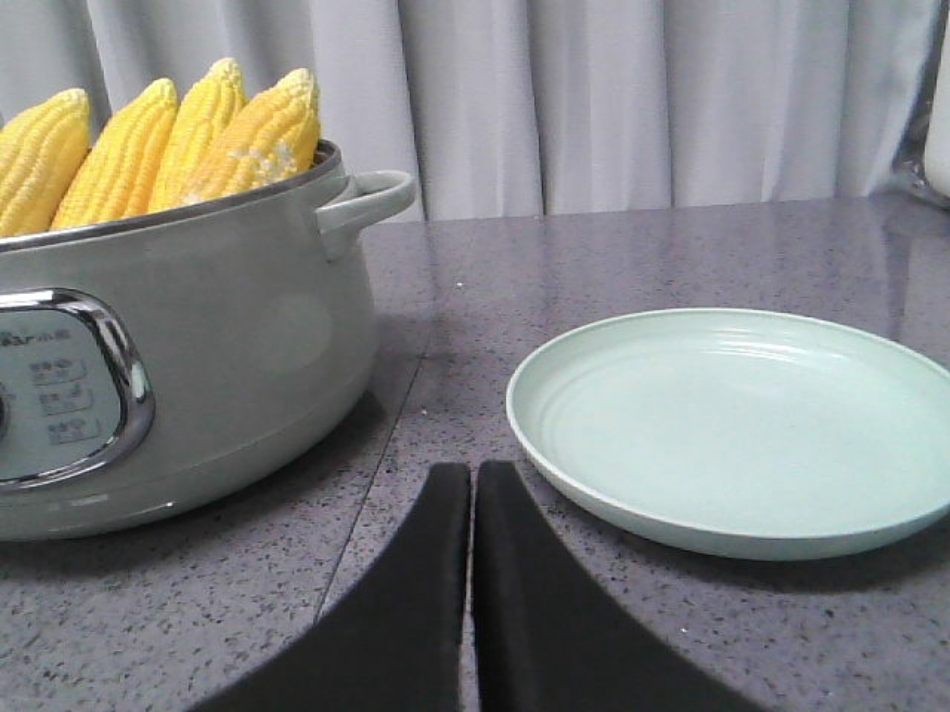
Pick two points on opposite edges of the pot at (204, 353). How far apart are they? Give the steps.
True size ≈ 11.8 cm
Edges: (161, 214), (246, 485)
Size in pixels = √((246 - 161)² + (485 - 214)²) = 284 px
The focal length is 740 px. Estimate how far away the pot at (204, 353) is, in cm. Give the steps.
Depth = focal length × true size / size in pixels = 740 × 11.8 / 284 = 30.7 cm
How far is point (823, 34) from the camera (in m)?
0.661
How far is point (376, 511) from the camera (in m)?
0.320
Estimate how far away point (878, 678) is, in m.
0.222
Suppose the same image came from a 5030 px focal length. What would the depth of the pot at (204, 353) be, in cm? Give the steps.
Depth = focal length × true size / size in pixels = 5030 × 11.8 / 284 = 209.0 cm
